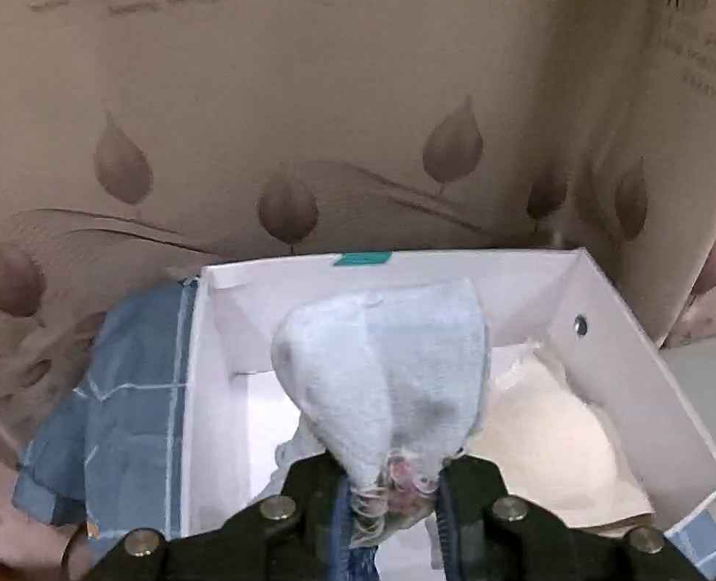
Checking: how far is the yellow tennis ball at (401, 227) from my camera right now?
The camera can't see the yellow tennis ball from here.
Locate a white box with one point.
(678, 419)
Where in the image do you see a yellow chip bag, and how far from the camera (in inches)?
I don't see a yellow chip bag.
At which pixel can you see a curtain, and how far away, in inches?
(327, 39), 11.5 inches
